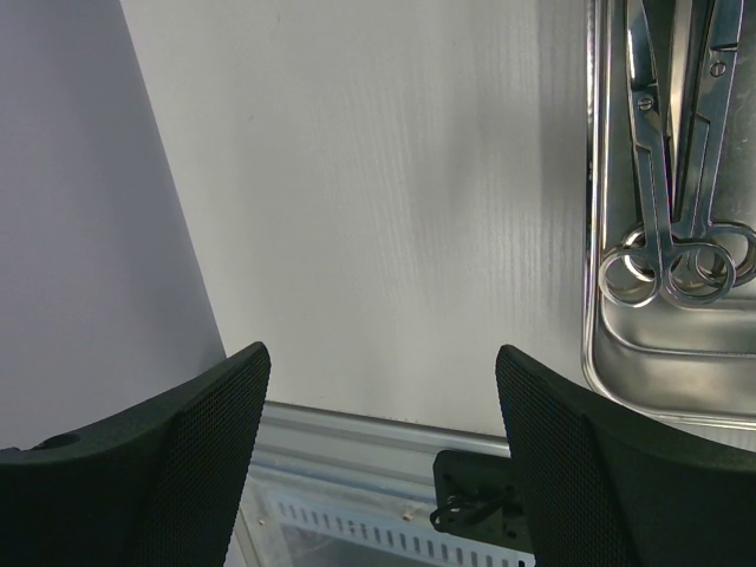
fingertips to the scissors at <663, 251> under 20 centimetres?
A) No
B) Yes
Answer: B)
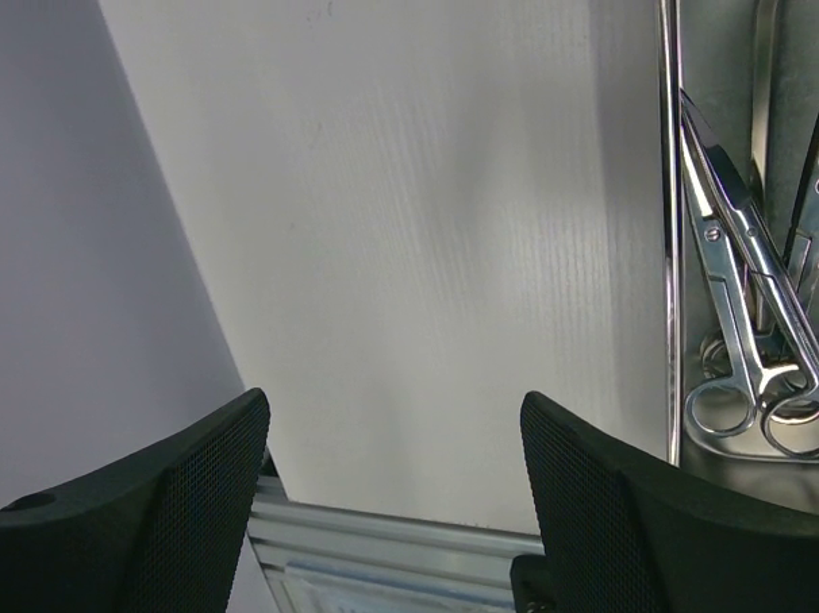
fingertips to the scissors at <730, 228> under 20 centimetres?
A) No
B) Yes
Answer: B)
